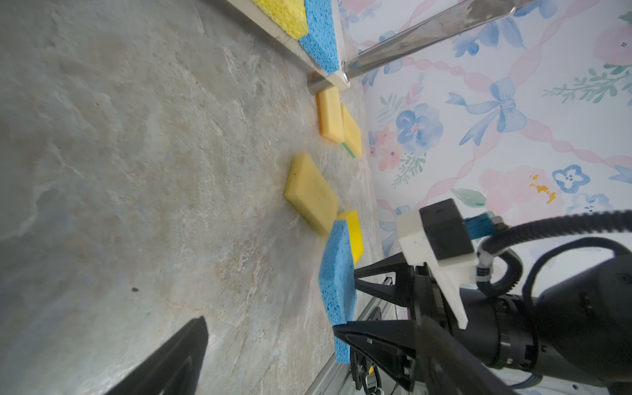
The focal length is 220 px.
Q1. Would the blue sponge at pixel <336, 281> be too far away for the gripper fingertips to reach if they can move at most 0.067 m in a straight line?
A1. Yes

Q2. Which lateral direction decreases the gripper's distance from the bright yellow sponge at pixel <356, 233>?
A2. Right

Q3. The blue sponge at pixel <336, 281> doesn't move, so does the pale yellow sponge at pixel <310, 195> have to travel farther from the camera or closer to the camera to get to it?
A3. Closer

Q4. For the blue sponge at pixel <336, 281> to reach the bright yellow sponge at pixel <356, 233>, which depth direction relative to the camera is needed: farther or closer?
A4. Farther

